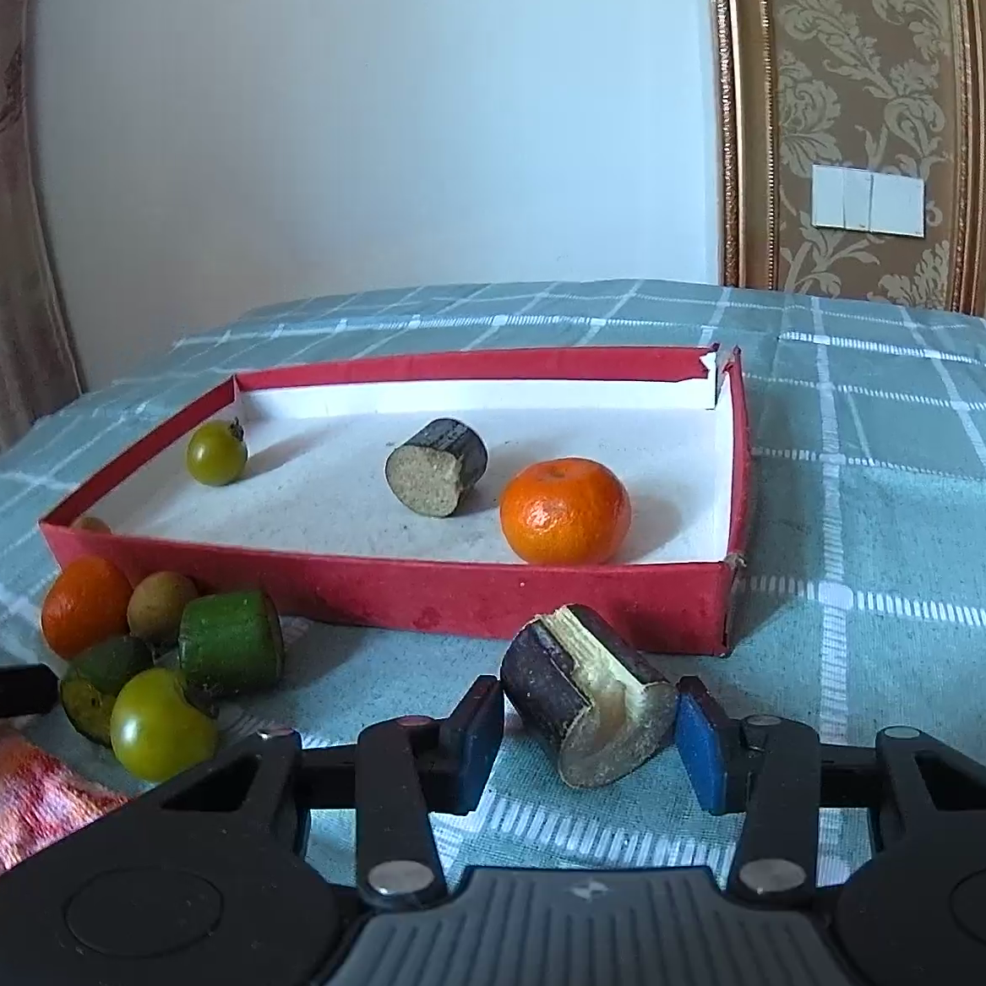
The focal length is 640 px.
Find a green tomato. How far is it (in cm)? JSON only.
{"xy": [160, 734], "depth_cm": 13.7}
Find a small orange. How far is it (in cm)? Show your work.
Location: (563, 509)
Edge pixels: (499, 512), (630, 509)
Apparent span = sqrt((630 - 499)**2 + (512 - 509)**2) = 131 px
Physical span ~ 4.5 cm
Distance from the camera = focal length * physical span / apparent span = 640 * 4.5 / 131 = 22.0 cm
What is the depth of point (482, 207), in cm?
83.2
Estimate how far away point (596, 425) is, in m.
0.32
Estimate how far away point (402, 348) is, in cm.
48.7
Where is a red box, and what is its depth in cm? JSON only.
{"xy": [314, 528], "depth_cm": 25.9}
